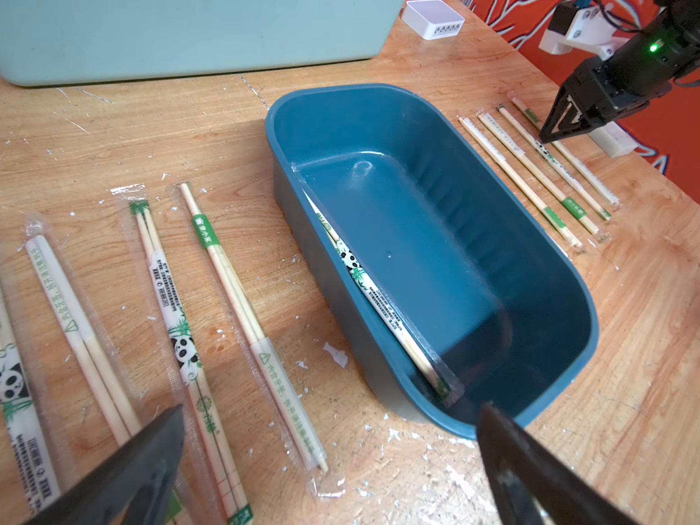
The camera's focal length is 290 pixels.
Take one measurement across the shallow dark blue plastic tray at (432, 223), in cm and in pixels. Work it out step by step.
Physical span: about 23.8 cm
Opposite edges: (281, 97), (541, 410)
Span in the image = sqrt((541 - 281)^2 + (410 - 97)^2) = 407 px
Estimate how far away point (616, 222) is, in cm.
36.9
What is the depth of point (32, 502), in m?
0.132
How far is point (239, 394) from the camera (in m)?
0.175
